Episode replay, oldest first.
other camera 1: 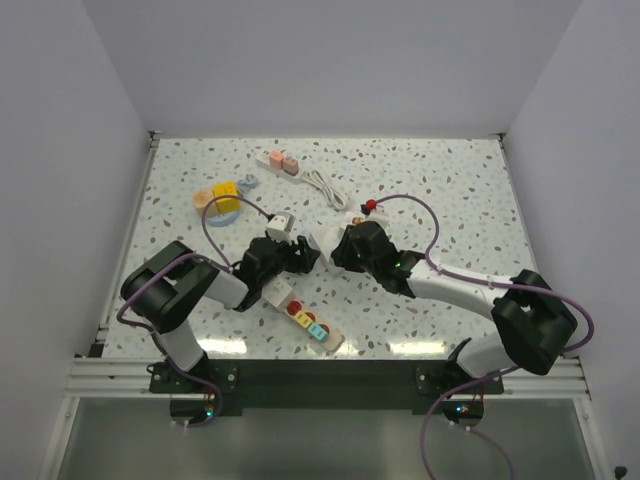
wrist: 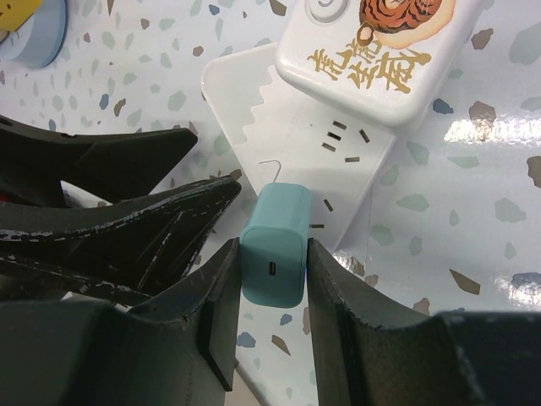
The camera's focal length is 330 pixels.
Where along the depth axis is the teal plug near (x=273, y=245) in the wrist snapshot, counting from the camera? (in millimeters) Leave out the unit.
131
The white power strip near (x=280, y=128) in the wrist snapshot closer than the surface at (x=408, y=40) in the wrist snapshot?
no
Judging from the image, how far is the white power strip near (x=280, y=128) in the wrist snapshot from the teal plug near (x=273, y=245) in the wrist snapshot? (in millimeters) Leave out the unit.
80
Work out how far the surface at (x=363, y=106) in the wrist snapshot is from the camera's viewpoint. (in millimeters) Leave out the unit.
110
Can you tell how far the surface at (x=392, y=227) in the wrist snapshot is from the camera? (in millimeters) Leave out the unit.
201
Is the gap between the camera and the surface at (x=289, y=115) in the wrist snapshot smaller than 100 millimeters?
no
